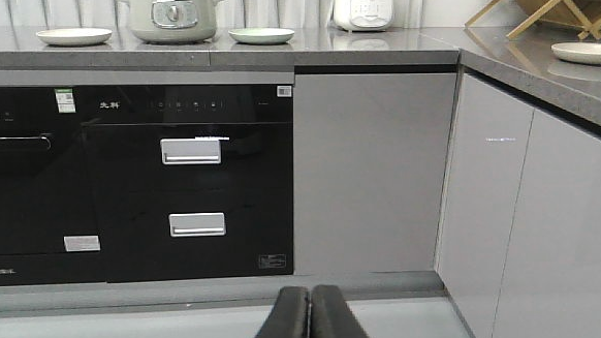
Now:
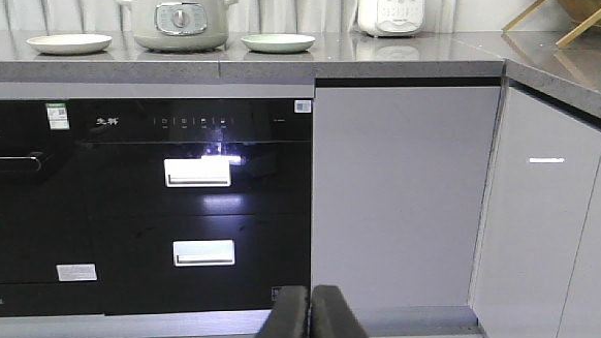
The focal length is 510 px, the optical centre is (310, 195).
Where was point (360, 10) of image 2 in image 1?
[336, 7]
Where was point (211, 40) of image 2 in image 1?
[201, 33]
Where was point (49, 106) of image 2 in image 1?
[57, 92]
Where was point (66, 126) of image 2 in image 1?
[73, 109]
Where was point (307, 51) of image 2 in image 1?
[287, 42]
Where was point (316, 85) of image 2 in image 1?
[295, 72]
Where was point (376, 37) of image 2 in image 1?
[350, 32]
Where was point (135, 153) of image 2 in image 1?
[135, 134]
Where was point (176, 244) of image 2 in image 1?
[171, 217]
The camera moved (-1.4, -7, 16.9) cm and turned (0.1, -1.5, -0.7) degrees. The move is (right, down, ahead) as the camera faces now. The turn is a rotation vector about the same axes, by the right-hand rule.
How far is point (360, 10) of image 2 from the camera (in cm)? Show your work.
In image 1: (336, 7)
Lens distortion: small
Without the rotation = (336, 7) rotated by (-0.1, 1.5, 0.7) degrees = (352, 8)
Disparity in x = 352 − 360 = -8 px, too small to triangulate
Depth by eye ≈ 158.2 cm
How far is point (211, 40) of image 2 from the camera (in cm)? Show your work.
In image 1: (201, 33)
Lens distortion: small
Without the rotation = (201, 33) rotated by (-0.1, 1.5, 0.7) degrees = (217, 34)
Disparity in x = 217 − 211 = 6 px, too small to triangulate
Depth by eye ≈ 129.6 cm
